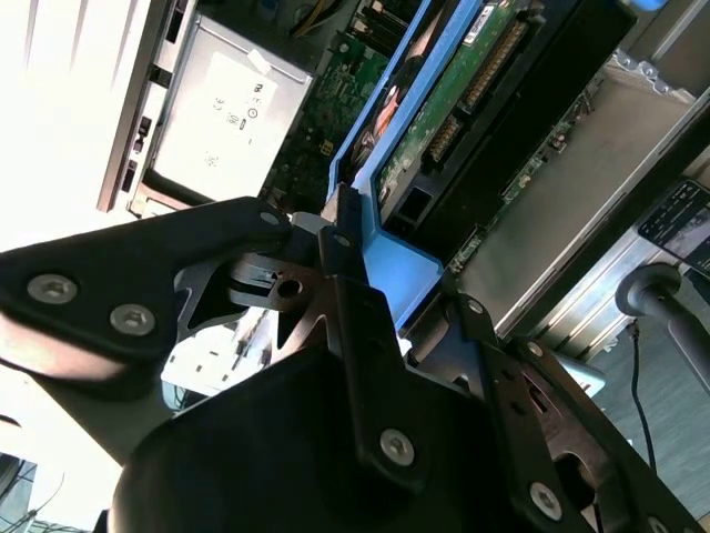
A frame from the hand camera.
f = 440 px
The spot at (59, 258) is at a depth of 7.1 cm.
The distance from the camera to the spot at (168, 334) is 6.9 cm.
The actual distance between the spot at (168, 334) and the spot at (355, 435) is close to 3.3 cm.
